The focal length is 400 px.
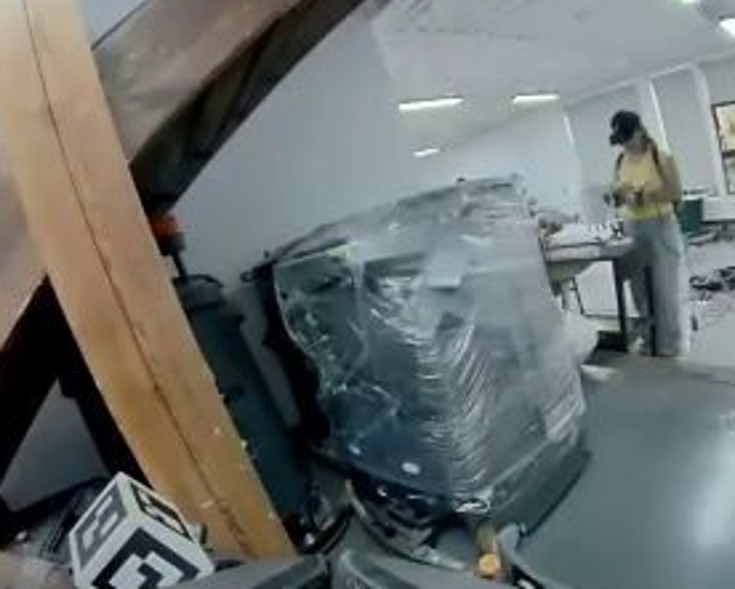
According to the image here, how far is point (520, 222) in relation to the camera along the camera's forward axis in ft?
3.70

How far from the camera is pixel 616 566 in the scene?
2.984 feet

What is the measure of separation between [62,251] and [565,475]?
4.859 ft

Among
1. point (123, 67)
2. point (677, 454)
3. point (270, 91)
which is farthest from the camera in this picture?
point (270, 91)

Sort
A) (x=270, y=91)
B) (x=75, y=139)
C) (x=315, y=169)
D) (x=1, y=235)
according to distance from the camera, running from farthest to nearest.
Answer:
(x=315, y=169) > (x=270, y=91) > (x=1, y=235) > (x=75, y=139)

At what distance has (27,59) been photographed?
0.43m

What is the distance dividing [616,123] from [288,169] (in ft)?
6.73

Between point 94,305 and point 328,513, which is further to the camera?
point 328,513

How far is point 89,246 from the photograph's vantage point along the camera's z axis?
0.48m

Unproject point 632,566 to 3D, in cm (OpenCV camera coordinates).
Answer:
(78.1, 74.2, 88.9)

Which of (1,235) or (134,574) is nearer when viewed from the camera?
(134,574)

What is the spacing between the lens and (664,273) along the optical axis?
7.654 feet

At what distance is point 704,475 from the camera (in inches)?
43.17

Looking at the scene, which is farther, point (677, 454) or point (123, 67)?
point (677, 454)

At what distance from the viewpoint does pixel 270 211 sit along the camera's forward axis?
2.08m

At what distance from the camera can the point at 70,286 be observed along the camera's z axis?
0.47m

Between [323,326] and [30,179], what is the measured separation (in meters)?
0.75

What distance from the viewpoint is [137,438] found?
1.696 feet

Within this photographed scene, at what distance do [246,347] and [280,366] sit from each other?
666mm

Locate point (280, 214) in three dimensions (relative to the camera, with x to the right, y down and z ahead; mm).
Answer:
(-454, -431, 2120)

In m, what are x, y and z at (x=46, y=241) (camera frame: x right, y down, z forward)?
(-0.428, -0.086, 0.455)

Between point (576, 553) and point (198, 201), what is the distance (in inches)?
82.93

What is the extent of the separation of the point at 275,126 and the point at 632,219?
221.9 centimetres
